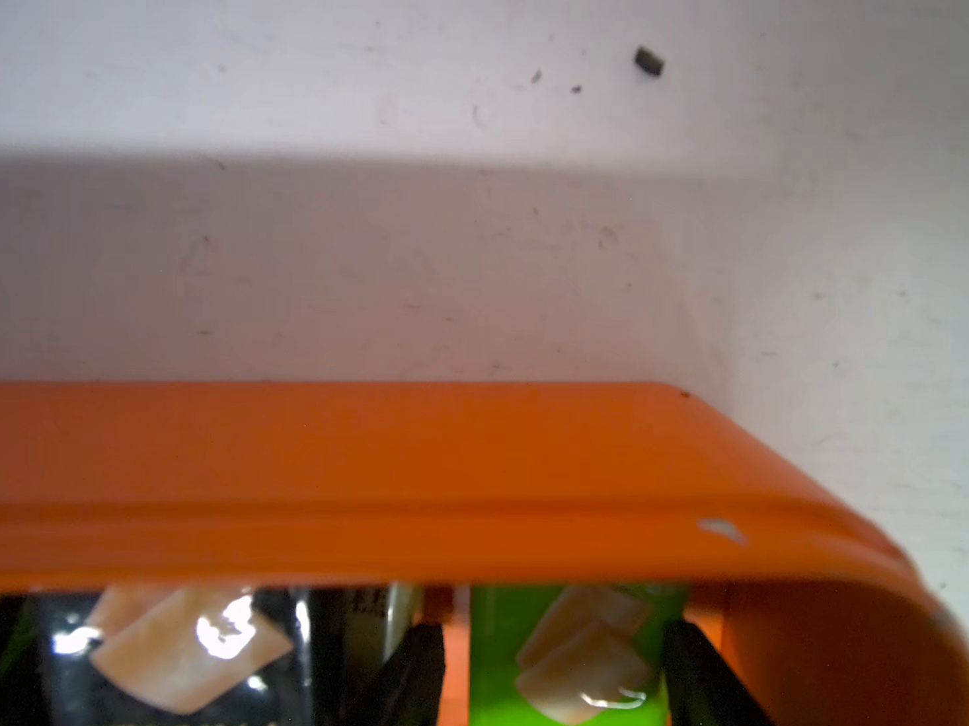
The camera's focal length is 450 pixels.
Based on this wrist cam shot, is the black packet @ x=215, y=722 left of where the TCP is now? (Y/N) Y
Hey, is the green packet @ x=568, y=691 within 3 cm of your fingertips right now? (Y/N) Y
